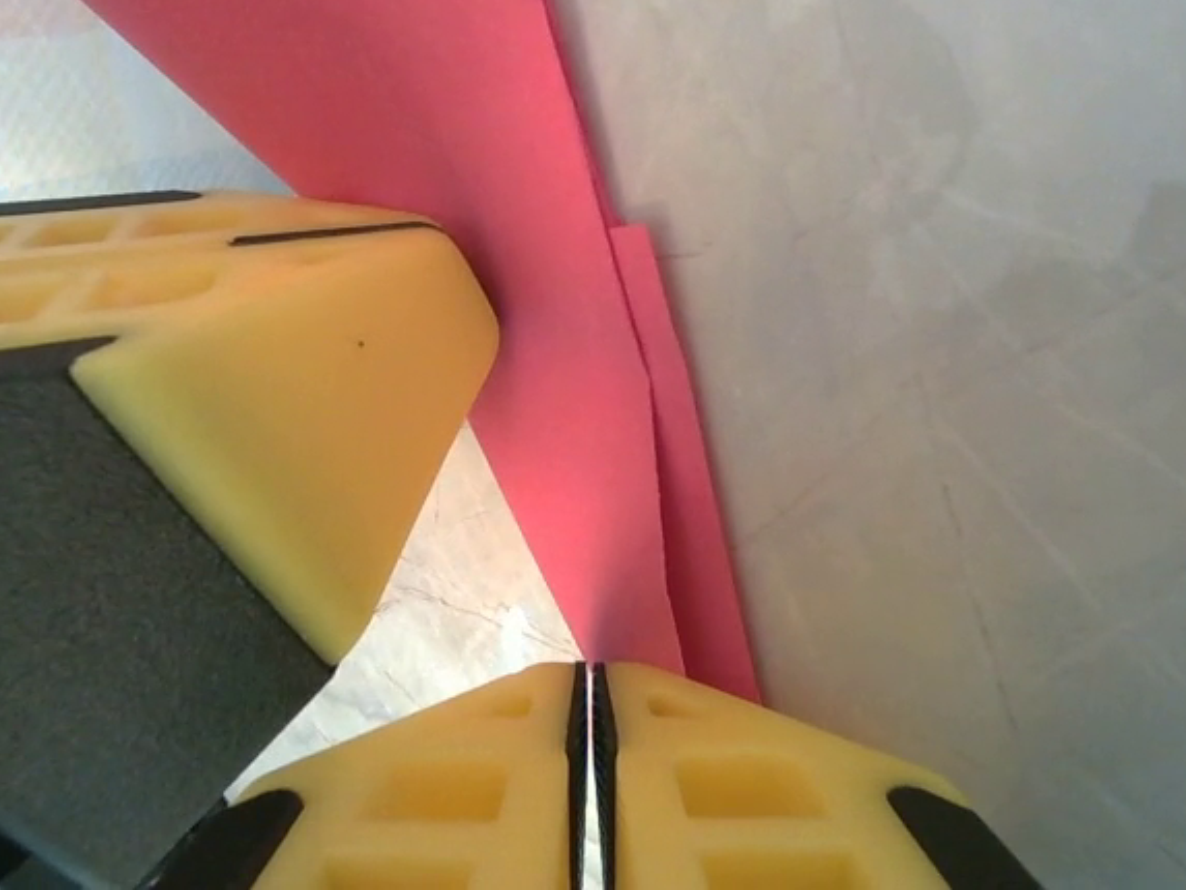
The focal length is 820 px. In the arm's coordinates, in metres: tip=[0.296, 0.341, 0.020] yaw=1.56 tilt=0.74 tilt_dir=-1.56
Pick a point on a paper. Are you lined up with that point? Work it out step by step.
Paper: pixel (423, 145)
Where the gripper would land, going straight down: (630, 669)
Error right in the picture: about -0.026 m
Error up in the picture: about 0.059 m
Picture right, in the arm's axes = (cos(yaw), sin(yaw)) = (cos(1.56), sin(1.56)) = (0.011, 1.000)
Picture up, in the arm's axes = (-sin(yaw), cos(yaw)) = (-1.000, 0.011)
Move = error right * picture right + error up * picture up = -0.026 * (0.011, 1.000) + 0.059 * (-1.000, 0.011) = (-0.059, -0.025) m
New position = tip + move = (0.296, 0.341) + (-0.059, -0.025) = (0.237, 0.316) m
Length of the move = sqrt((-0.059)^2 + (-0.025)^2) = 0.064 m
Lined up (within 0.02 m)? 0.064 >= 0.02, so no
